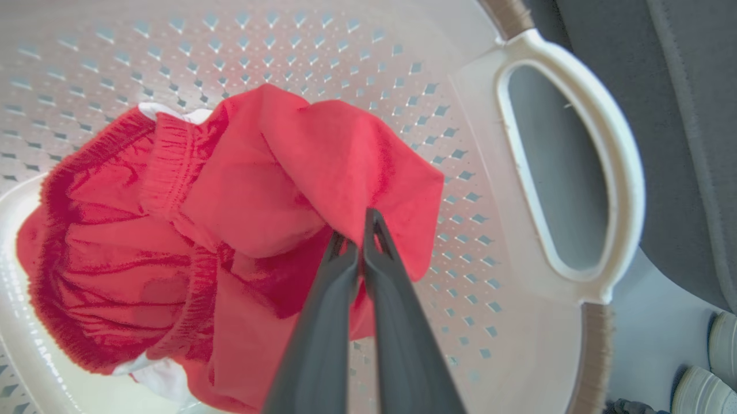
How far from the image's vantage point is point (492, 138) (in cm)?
11.2

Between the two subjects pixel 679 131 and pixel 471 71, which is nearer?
pixel 471 71

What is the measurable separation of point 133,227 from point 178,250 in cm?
2.6

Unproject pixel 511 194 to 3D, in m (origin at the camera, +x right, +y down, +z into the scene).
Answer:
(0.060, -0.002, 0.116)

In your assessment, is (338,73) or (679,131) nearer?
(338,73)

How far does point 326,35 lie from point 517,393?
18.0cm

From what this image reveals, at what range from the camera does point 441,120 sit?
12.8 cm

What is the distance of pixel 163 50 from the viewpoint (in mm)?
122

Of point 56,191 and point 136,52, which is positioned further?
point 56,191

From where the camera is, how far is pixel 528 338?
11.9cm

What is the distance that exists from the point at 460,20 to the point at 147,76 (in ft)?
0.475

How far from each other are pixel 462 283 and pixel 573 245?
0.280 meters

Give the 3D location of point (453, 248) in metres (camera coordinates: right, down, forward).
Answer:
(0.047, 0.027, 0.152)

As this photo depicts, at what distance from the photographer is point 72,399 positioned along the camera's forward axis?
5.98 inches

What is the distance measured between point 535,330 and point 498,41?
0.116 metres

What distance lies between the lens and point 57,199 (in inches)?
5.58

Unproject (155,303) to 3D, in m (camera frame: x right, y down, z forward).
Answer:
(-0.124, 0.062, 0.160)

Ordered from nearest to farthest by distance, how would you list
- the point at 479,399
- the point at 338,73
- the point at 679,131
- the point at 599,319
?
1. the point at 599,319
2. the point at 479,399
3. the point at 338,73
4. the point at 679,131

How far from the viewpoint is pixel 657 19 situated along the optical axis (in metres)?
0.202

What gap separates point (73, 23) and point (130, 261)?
0.122m

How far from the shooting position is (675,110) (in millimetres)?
215

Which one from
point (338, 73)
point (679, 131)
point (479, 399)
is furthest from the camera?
point (679, 131)

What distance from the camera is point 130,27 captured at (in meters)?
0.104
